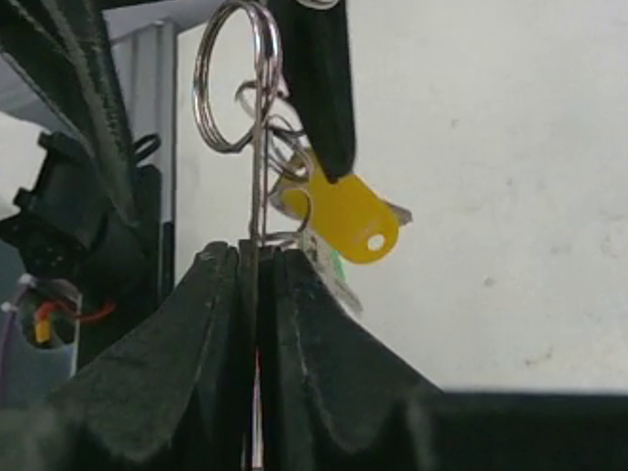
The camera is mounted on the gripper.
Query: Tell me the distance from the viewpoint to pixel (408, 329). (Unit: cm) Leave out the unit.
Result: 56.0
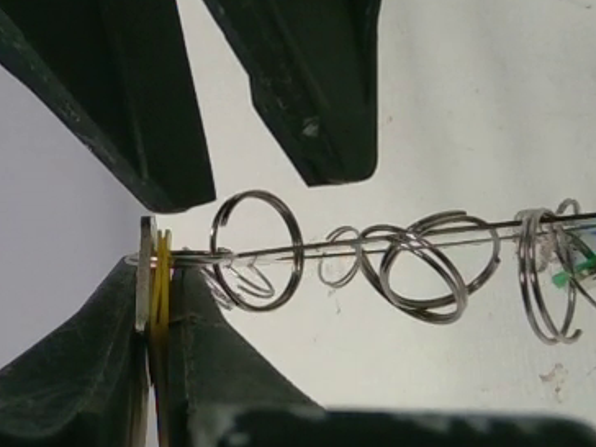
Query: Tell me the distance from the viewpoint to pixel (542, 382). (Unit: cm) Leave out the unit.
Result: 42.0
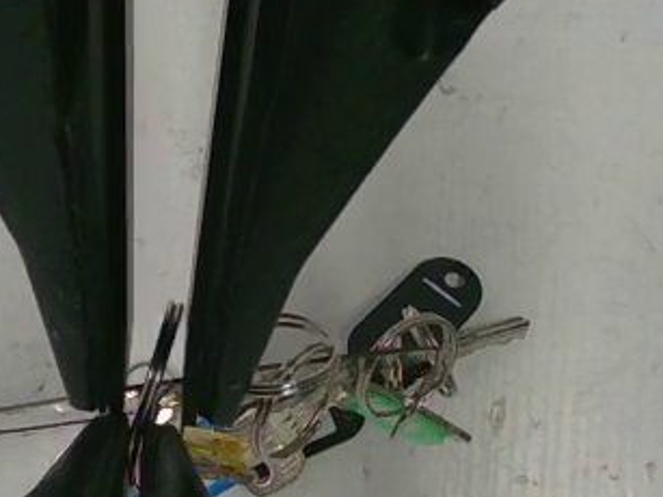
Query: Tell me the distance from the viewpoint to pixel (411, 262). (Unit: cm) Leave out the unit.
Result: 29.5
